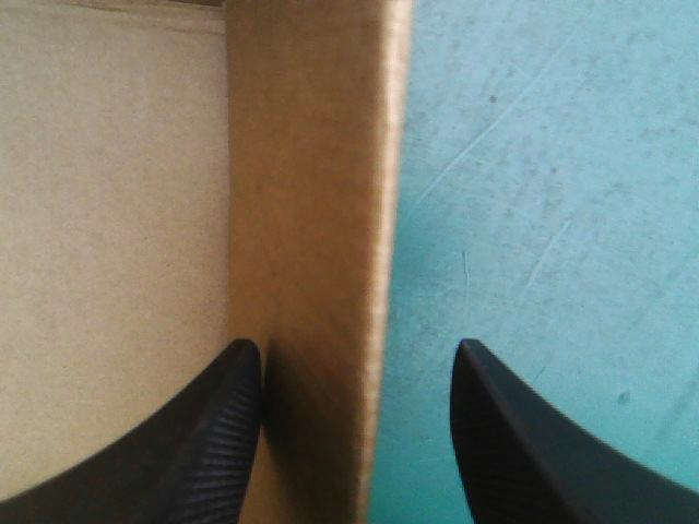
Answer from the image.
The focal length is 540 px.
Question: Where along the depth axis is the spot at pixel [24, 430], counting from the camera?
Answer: Its depth is about 192 mm.

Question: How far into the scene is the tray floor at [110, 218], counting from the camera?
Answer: The depth is 180 mm.

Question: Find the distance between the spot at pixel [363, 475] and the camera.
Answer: 98 mm.

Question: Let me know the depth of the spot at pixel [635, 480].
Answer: 69 mm from the camera.

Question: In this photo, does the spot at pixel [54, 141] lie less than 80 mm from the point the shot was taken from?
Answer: no

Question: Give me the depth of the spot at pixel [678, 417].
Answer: About 200 mm from the camera.

